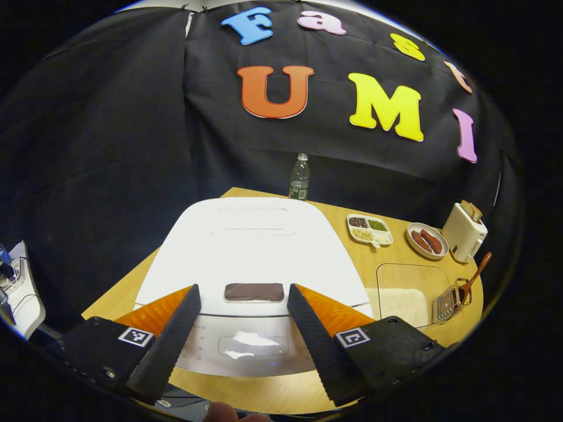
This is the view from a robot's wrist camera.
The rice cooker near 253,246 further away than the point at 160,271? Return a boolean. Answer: true
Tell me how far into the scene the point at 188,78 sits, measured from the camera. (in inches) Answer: The camera is 22 in from the point at 188,78.
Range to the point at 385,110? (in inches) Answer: Depth: 21 in.
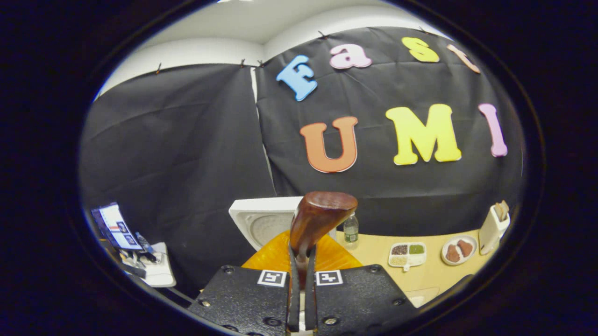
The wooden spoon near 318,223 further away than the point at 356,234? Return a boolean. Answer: false
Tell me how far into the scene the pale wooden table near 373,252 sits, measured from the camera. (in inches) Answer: The camera is 19 in from the pale wooden table near 373,252.
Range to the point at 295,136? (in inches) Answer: Depth: 33 in.
